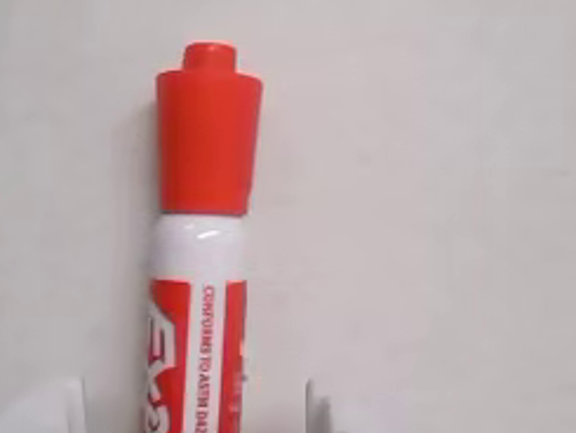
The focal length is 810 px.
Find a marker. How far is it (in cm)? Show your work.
Pixel: (205, 102)
Opposite edges: (143, 391), (242, 396)
Span in pixels = sqrt((242 - 143)^2 + (396 - 391)^2) = 99 px
Actual span: about 1.8 cm
Distance = focal length * actual span / span in pixels = 810 * 1.8 / 99 = 14.7 cm
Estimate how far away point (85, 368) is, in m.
0.165
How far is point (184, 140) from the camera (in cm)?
14.6
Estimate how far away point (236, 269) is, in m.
0.152
